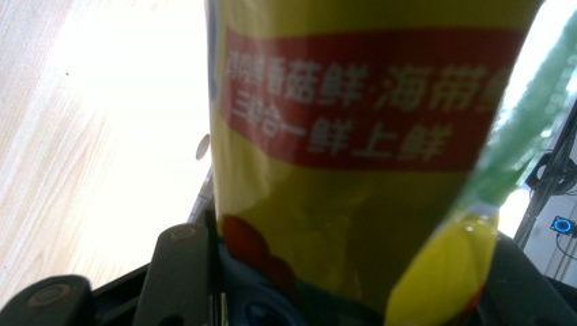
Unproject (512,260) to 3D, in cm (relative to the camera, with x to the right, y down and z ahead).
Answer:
(5.1, 2.2, 6.6)

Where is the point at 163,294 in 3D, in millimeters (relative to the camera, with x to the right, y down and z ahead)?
(-25, 27, 60)

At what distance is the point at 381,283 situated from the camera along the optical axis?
5.9 cm

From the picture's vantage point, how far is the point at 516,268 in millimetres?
64

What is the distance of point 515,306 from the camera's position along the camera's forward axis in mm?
57

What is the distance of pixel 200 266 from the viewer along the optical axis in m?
0.07

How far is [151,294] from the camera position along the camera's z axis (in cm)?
5.9

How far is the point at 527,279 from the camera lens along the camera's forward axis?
0.06 metres

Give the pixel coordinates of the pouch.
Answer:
(354,156)

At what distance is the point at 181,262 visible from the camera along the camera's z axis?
0.07 meters

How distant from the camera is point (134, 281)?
74mm
